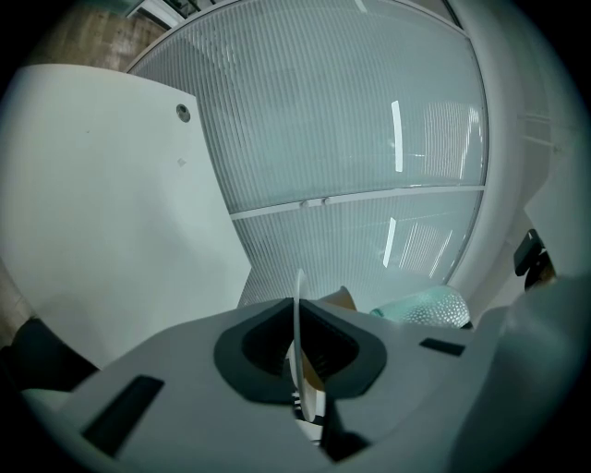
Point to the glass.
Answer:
(430, 304)

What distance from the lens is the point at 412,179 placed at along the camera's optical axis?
1.801 feet

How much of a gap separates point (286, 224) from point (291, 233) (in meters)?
0.055

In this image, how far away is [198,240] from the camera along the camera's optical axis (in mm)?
374

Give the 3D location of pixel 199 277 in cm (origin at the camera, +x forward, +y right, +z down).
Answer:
(35.4, -28.6, 12.6)

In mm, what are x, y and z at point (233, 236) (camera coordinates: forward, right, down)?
(582, -276, 4)

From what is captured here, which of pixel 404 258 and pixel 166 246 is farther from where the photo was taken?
pixel 404 258

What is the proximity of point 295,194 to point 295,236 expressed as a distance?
0.710ft

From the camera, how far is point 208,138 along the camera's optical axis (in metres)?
0.476

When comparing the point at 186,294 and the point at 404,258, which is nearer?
the point at 186,294

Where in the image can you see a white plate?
(298,300)

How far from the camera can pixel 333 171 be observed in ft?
1.821

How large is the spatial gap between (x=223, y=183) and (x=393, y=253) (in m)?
1.026

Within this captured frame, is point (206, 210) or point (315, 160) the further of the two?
point (315, 160)

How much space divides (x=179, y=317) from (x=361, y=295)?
1.069 metres

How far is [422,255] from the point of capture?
2.547ft

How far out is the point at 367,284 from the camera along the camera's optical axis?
885mm

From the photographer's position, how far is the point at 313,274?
83.5 centimetres

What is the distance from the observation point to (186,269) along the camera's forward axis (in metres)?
0.313
